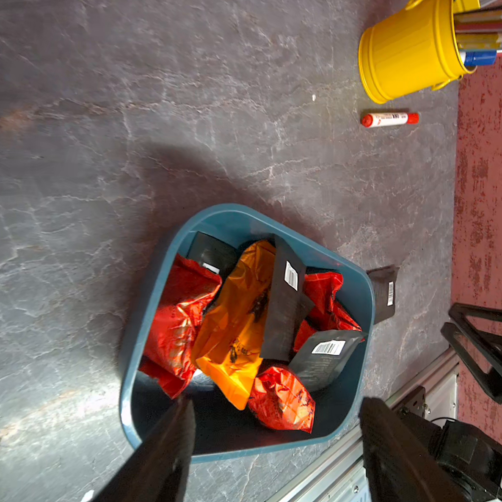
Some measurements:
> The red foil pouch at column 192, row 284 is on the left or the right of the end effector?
left
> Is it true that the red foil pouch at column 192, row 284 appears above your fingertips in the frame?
yes
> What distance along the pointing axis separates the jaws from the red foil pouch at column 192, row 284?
roughly 11.1 cm
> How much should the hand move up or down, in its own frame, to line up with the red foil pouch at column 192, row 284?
down 2.4 cm
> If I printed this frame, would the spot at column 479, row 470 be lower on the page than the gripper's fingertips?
yes
